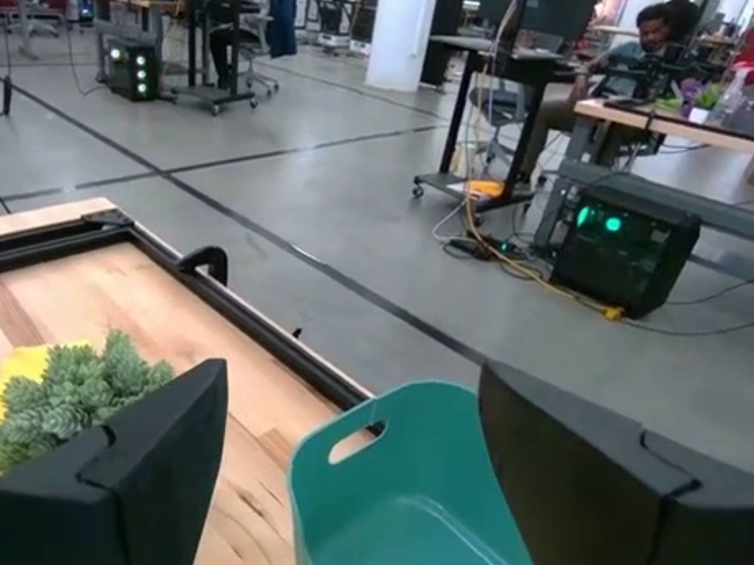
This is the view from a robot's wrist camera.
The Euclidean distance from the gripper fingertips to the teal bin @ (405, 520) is 39 centimetres.
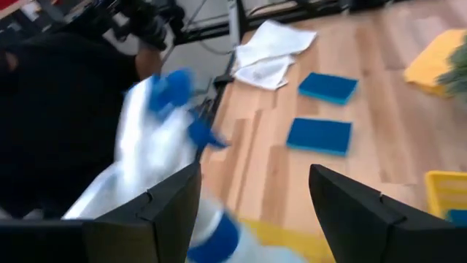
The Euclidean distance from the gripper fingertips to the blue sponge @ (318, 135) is 35 centimetres.
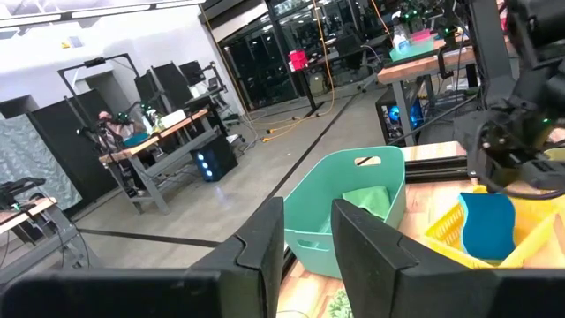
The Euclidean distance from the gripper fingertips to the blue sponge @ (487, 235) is 43 centimetres.
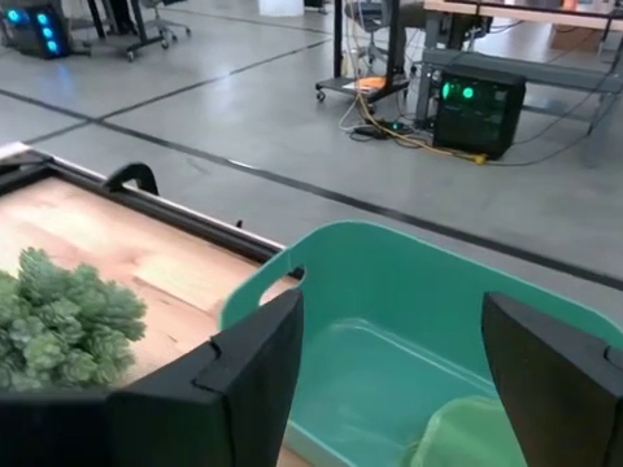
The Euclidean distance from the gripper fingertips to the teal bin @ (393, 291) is 31 centimetres.
